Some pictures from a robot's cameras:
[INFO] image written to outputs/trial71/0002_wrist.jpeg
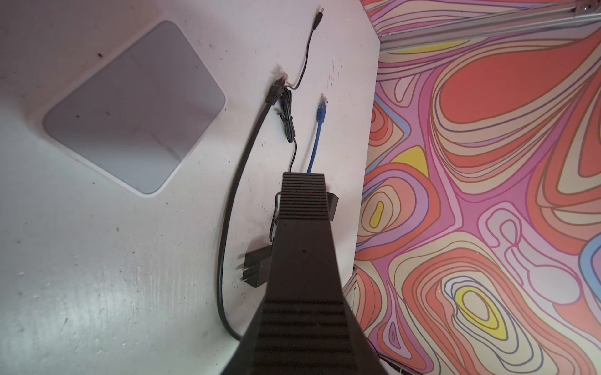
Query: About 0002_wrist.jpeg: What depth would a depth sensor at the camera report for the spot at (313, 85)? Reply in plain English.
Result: Depth: 34.7cm.
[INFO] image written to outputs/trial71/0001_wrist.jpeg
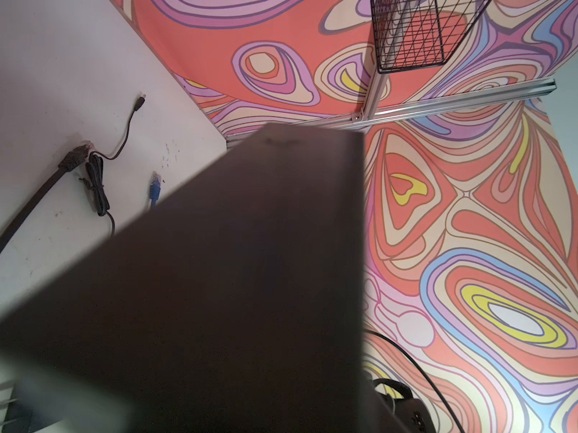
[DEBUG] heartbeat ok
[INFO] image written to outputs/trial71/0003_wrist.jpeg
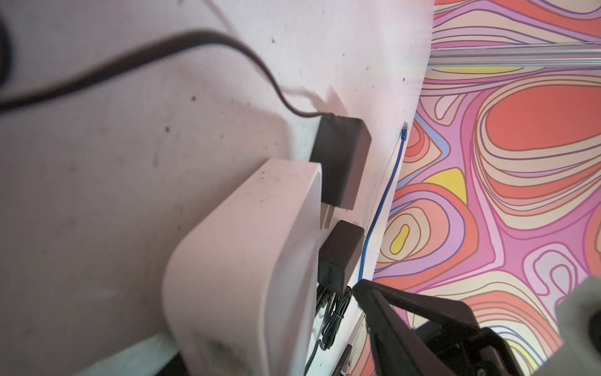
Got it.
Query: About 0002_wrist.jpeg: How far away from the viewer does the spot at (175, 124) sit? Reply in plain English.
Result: Looks like 15.5cm.
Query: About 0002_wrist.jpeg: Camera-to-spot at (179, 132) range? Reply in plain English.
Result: Depth: 15.8cm.
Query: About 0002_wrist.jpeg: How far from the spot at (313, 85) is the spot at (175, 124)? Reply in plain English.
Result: 24.9cm or so.
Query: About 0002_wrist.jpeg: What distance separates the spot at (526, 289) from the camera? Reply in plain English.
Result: I'd say 54.6cm.
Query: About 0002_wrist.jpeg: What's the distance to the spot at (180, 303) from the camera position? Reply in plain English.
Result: Looks like 20.3cm.
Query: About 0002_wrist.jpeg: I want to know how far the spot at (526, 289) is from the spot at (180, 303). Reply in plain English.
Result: Approximately 79.4cm.
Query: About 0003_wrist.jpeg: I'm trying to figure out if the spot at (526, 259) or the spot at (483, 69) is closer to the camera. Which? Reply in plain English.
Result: The spot at (526, 259) is closer.
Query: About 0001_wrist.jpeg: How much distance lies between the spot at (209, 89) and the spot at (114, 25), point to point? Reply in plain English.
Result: Best guess: 25.9cm.
